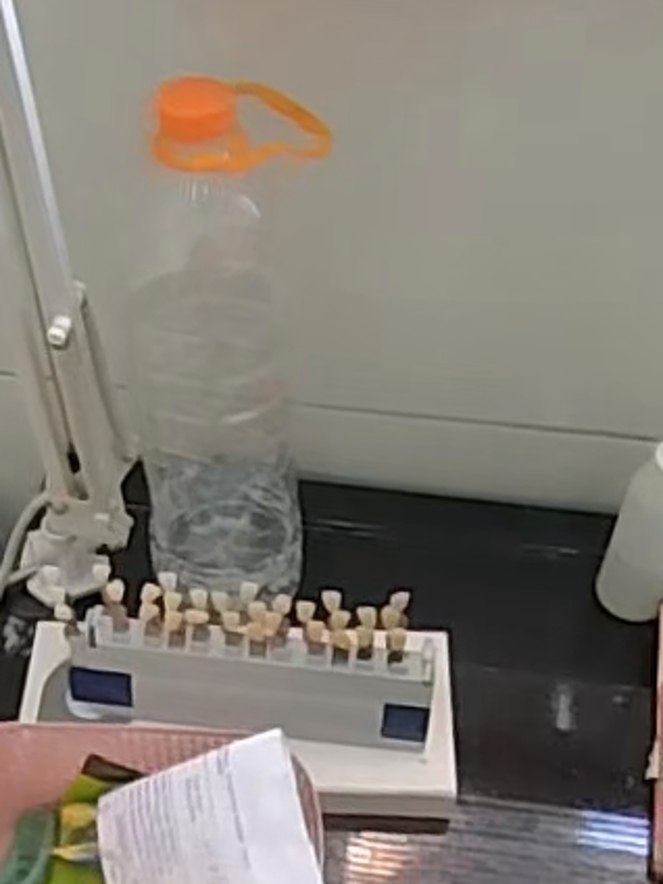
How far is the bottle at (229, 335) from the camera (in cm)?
57.0
